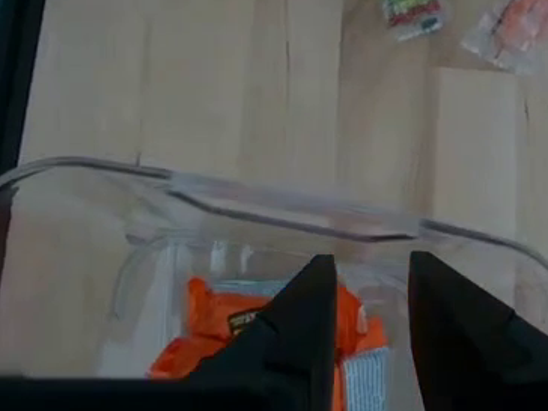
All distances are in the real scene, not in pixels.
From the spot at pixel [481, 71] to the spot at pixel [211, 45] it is 0.138 meters.
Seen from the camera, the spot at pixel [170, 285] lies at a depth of 0.232 meters.
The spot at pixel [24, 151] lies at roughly 0.241 meters from the camera.
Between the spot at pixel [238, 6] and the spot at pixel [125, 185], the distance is 0.106 meters.
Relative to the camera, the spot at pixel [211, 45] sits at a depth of 0.246 meters.
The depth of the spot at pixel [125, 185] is 0.239 meters.
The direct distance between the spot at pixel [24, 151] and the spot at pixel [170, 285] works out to 0.095 meters.
